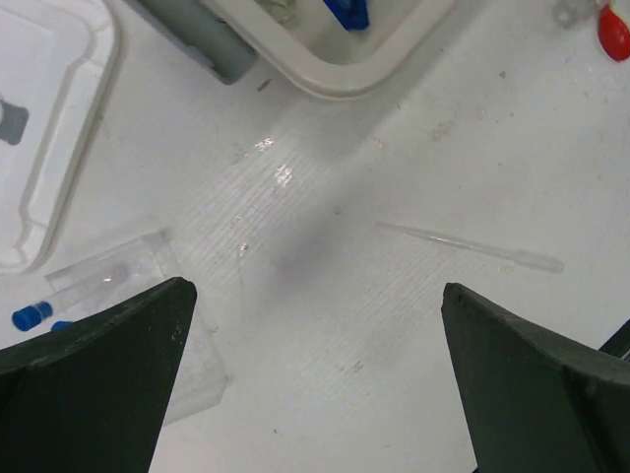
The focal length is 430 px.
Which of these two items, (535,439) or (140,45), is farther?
(140,45)

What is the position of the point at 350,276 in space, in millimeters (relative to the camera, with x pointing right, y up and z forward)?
(29, -32, 338)

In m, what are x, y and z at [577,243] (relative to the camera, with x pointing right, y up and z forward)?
(0.215, -0.006, 0.339)

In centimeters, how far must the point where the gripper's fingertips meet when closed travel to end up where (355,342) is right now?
20.7

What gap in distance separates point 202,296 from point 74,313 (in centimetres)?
10.0

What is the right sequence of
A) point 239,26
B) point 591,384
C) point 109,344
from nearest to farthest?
point 591,384 → point 109,344 → point 239,26

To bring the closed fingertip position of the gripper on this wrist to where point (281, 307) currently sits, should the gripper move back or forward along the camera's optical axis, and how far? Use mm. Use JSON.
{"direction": "forward", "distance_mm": 190}

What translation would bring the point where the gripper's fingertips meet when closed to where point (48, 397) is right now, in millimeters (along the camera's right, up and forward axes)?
(-48, -10, -73)

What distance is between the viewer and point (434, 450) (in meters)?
0.35

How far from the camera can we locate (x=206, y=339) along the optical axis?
34.0 cm

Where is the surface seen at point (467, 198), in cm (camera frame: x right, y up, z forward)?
(12.1, 3.0, 33.4)

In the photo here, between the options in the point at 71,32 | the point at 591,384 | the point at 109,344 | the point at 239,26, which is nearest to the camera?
the point at 591,384

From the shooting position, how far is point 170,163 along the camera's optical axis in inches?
12.91

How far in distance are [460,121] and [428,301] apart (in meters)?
0.14

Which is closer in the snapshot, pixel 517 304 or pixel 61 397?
pixel 61 397

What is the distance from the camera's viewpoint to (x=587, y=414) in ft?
0.21

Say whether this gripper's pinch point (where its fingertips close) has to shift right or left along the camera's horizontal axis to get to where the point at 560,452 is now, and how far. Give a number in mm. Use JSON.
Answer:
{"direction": "right", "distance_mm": 42}

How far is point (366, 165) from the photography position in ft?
1.08

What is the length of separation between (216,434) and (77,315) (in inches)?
5.70

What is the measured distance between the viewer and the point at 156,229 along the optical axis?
0.33 m

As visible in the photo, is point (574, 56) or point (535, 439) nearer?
point (535, 439)

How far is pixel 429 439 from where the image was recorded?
35.1 cm

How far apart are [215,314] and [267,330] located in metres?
0.04

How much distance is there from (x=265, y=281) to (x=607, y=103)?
12.08 inches

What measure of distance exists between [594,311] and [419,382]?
0.517ft

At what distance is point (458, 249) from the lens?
33.7 cm

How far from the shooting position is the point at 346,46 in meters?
0.32
